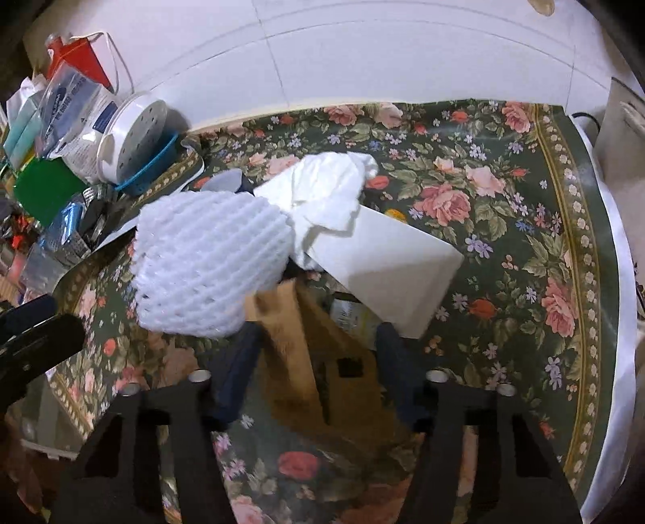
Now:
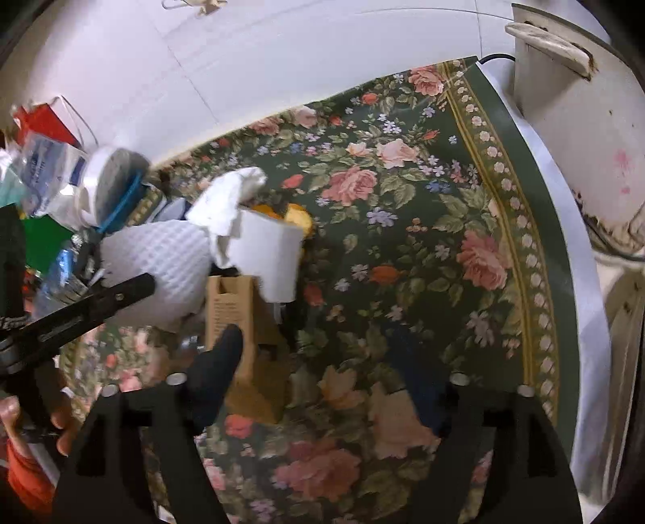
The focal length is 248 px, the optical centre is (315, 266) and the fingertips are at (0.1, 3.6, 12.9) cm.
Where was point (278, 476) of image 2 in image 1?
[339, 520]
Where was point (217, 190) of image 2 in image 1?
[318, 170]
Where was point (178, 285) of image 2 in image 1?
[238, 278]
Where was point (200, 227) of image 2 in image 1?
[280, 210]
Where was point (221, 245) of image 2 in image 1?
[308, 240]
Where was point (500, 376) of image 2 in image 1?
[561, 416]
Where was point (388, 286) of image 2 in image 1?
[487, 321]
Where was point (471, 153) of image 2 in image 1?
[559, 202]
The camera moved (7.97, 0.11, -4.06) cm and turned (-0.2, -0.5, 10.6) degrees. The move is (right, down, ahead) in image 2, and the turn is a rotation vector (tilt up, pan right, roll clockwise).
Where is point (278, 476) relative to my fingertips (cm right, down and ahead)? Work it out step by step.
In image 1: (339, 520)
Lens distortion: too large to triangulate
Depth by eye ≈ 14.1 cm
Right of the camera ≈ -2.9 cm
Down from the camera ≈ 16.5 cm
From the fingertips = (right, down, depth) - fingertips = (-2.9, 16.5, 14.1) - (0.1, 3.6, 12.9) = (-3.0, 12.9, 1.2) cm
Would the fingertips close on that exact spot? no
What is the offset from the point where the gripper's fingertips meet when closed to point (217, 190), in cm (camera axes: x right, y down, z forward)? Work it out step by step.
In image 1: (318, 170)
Lens distortion: too large to triangulate
Depth by eye ≈ 21.0 cm
Right of the camera ≈ -9.1 cm
Down from the camera ≈ -7.1 cm
From the fingertips = (right, down, depth) - fingertips = (-9.1, -7.1, 21.0) - (0.1, 3.6, 12.9) = (-9.2, -10.7, 8.1) cm
Would the fingertips close on that exact spot? no
